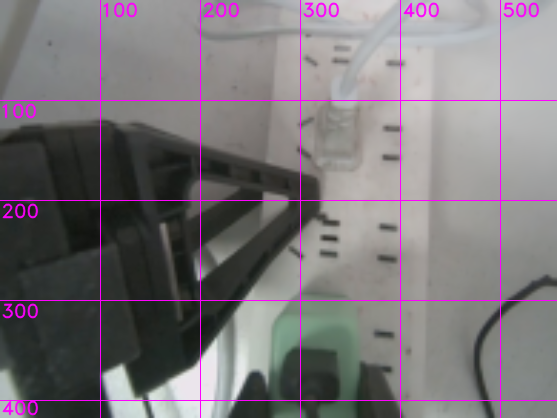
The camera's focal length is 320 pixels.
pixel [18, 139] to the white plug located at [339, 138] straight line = 0.114 meters
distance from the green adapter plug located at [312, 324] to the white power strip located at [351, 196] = 0.079 meters
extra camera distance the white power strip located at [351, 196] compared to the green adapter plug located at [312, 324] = 0.066 meters
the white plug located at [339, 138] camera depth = 0.142 meters
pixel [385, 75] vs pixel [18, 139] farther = pixel [385, 75]
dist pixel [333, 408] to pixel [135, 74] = 0.187 meters
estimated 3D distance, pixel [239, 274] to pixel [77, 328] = 0.054 meters
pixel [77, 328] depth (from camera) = 0.072 meters
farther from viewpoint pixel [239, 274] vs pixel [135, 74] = pixel [135, 74]
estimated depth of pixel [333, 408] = 0.079 meters
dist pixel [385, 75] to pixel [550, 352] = 0.152 meters
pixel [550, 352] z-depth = 0.161 meters
